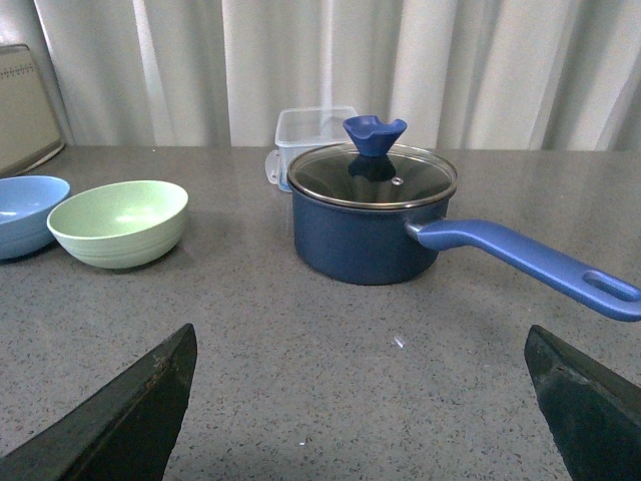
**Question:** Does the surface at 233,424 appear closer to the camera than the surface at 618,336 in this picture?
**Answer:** yes

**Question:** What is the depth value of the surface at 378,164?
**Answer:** From the viewpoint of this photo, the surface at 378,164 is 0.39 m away.

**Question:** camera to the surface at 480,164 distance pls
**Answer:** As far as I can tell, the surface at 480,164 is 0.69 m from the camera.

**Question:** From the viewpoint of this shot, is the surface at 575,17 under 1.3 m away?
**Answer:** yes

